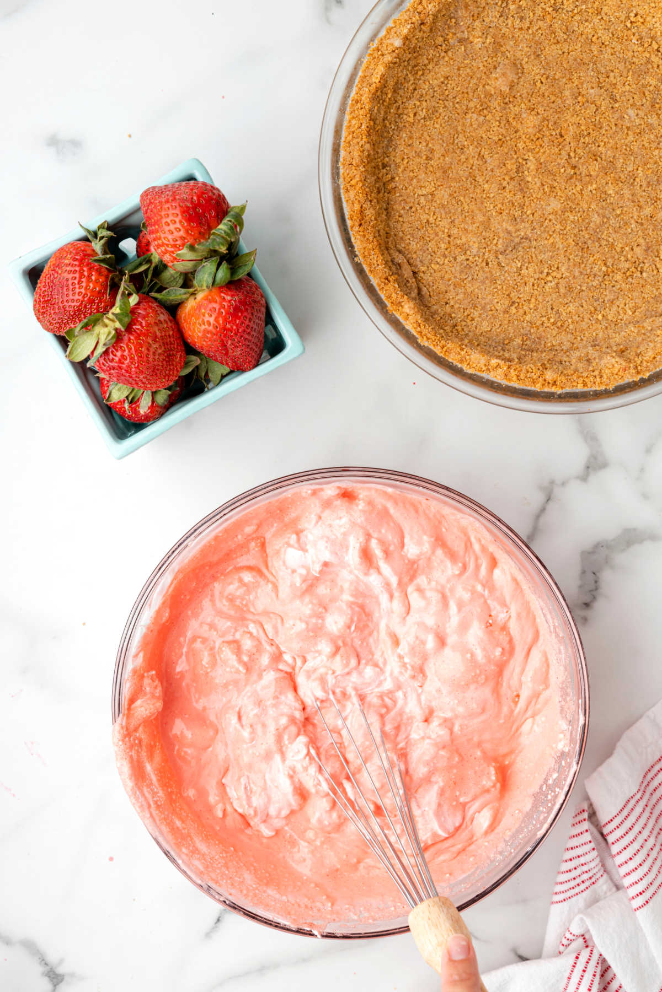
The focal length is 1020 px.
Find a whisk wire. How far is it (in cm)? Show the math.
Pixel: (412, 861)
Edges: (331, 696), (424, 901)
Size in the image = √((424 - 331)² + (901 - 696)²) = 225 px
Actual size ≈ 12.8 cm
Distance = focal length · actual size / size in the image = 1020 · 12.8 / 225 = 58.0 cm
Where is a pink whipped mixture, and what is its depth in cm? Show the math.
Pixel: (340, 639)
Edges: (146, 818), (523, 580)
Size in the image = √((523 - 146)² + (818 - 580)²) = 446 px
Actual size ≈ 25.9 cm
Distance = focal length · actual size / size in the image = 1020 · 25.9 / 446 = 59.2 cm
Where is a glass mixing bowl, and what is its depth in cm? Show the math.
Pixel: (549, 607)
Edges: (215, 512), (549, 825)
Size in the image = √((549 - 215)² + (825 - 512)²) = 458 px
Actual size ≈ 25.7 cm
Distance = focal length · actual size / size in the image = 1020 · 25.7 / 458 = 57.2 cm
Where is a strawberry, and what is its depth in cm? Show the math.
Pixel: (131, 342)
Edges: (68, 332), (186, 355)
Size in the image = √((186 - 68)² + (355 - 332)²) = 120 px
Actual size ≈ 6.2 cm
Distance = focal length · actual size / size in the image = 1020 · 6.2 / 120 = 52.7 cm
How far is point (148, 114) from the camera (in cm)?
60.4
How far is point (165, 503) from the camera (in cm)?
61.9
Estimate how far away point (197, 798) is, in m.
0.598
